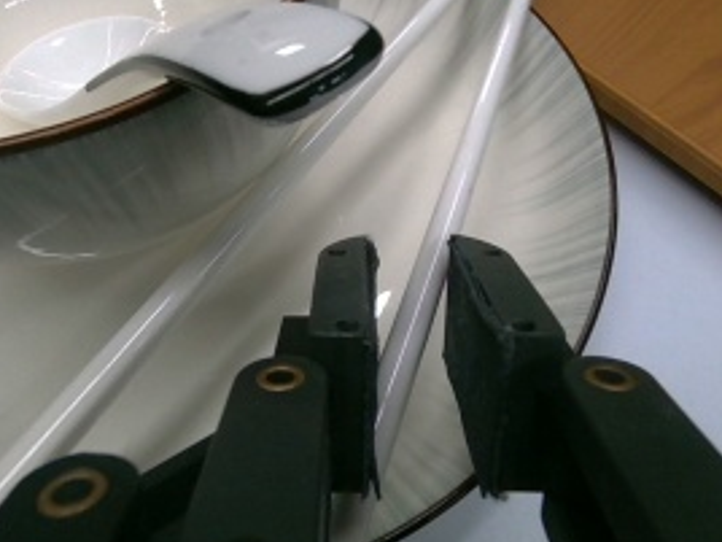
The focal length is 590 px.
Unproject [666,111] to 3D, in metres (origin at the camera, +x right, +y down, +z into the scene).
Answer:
(0.088, -0.046, 0.169)

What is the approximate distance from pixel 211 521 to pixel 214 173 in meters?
0.06

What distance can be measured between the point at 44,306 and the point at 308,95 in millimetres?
112

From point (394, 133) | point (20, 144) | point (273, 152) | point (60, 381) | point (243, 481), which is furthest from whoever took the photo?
point (394, 133)

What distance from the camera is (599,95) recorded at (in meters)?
0.16

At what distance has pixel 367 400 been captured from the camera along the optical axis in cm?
7.5

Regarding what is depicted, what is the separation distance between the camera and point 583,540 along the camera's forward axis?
2.50 inches

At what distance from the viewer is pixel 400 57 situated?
164mm

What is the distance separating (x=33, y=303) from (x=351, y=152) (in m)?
0.09

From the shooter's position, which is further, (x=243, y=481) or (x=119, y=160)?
(x=119, y=160)

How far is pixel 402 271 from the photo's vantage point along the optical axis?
13.5 cm

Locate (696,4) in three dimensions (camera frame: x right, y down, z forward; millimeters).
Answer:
(110, -87, 190)

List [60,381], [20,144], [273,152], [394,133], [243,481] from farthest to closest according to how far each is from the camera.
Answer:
[394,133], [60,381], [273,152], [20,144], [243,481]

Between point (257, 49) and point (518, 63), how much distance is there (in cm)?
10.8

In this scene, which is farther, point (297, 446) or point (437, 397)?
point (437, 397)

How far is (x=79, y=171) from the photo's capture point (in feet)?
0.27

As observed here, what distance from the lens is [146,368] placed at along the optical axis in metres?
0.13

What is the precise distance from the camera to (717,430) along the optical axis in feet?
0.43

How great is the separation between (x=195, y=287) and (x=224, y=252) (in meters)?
0.01

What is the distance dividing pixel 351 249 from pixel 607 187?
6.0cm

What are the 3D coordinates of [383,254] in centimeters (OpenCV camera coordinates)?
(0.5, -0.4, 14.2)

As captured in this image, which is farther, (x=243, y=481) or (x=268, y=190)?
(x=268, y=190)

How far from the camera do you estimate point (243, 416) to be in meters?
0.06
